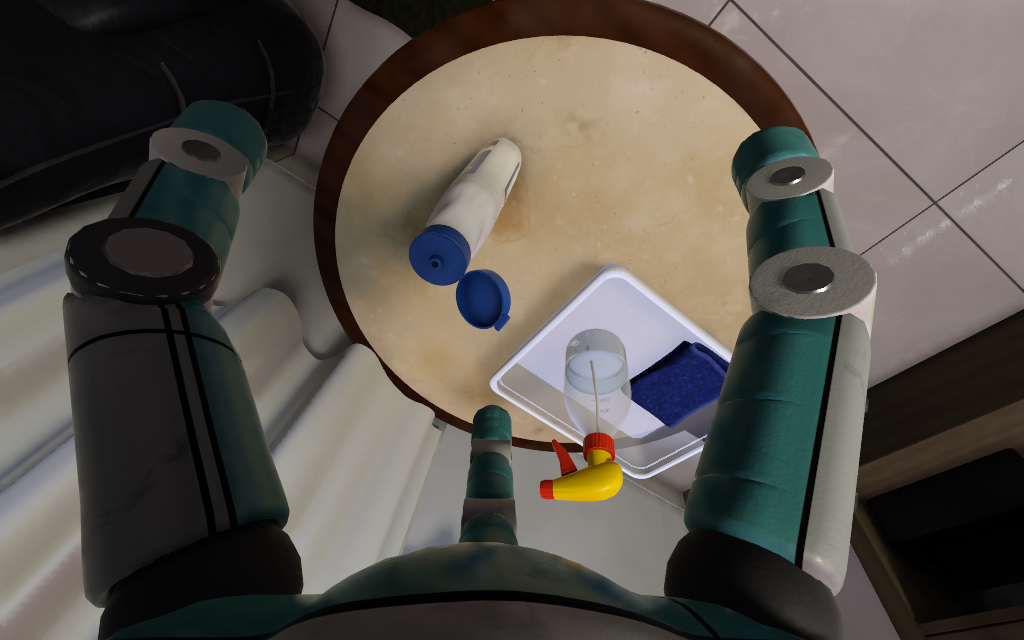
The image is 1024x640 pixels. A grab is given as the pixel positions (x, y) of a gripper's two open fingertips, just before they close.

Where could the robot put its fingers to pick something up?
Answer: [[448, 291], [489, 232]]

